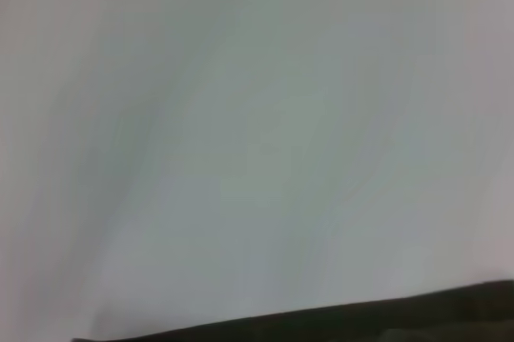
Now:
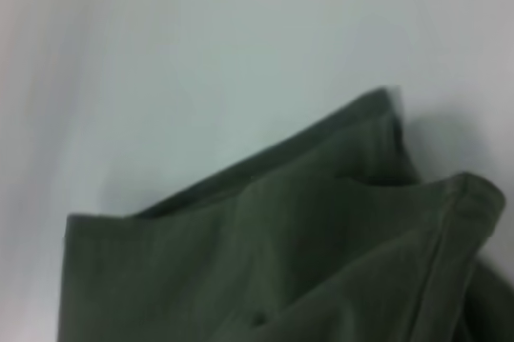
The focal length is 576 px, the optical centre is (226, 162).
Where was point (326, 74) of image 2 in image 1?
[439, 232]
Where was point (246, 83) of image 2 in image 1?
[334, 218]
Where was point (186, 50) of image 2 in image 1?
[263, 164]
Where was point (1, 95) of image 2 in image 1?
[35, 165]
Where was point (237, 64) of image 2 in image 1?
[325, 194]
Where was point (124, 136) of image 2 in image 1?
[174, 244]
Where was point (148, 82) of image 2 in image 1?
[212, 189]
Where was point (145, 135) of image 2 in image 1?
[200, 249]
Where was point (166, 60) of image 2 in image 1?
[237, 170]
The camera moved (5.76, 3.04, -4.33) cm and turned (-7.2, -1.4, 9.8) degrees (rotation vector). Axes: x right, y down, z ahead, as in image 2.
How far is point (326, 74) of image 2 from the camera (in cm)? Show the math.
Match in image 1: (439, 232)
Lens distortion: small
Without the rotation = (439, 232) rotated by (7.2, 1.4, -9.8) degrees = (457, 121)
Disparity in x = 457 − 326 = 131 px
Pixels from centre = 457 − 226 = 231 px
Depth = (focal length × move right − pixels from centre × move ahead) ÷ disparity = (576 × 5.76 − 231 × (-4.33)) ÷ 131 = (3317.76 − (-1000.23)) ÷ 131 = 4317.99 ÷ 131 = 33.0 cm
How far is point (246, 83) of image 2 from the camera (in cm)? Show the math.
Match in image 1: (334, 218)
Lens distortion: small
Without the rotation = (334, 218) rotated by (7.2, 1.4, -9.8) degrees = (350, 125)
Disparity in x = 350 − 246 = 104 px
Pixels from centre = 350 − 226 = 124 px
Depth = (focal length × move right − pixels from centre × move ahead) ÷ disparity = (576 × 5.76 − 124 × (-4.33)) ÷ 104 = (3317.76 − (-536.92)) ÷ 104 = 3854.68 ÷ 104 = 37.1 cm
